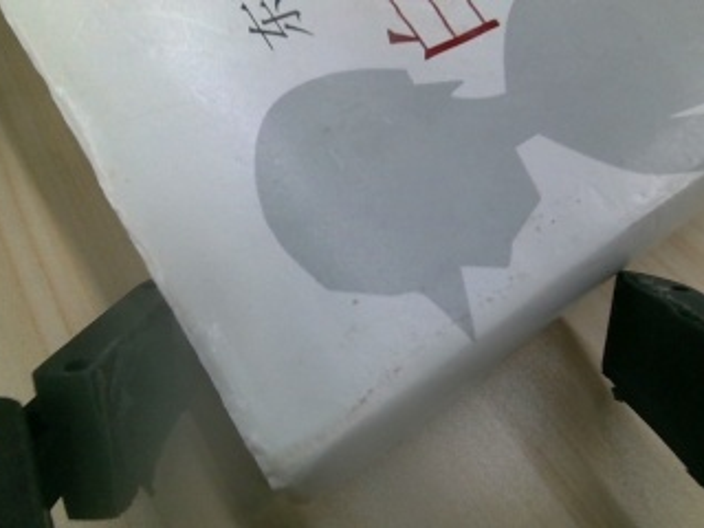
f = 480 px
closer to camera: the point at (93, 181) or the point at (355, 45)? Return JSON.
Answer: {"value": "point at (355, 45)"}
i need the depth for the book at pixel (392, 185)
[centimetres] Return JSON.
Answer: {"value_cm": 7.5}
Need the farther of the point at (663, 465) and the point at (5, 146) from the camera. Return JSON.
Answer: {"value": "point at (5, 146)"}
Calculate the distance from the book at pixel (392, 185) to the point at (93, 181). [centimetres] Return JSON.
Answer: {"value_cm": 8.6}
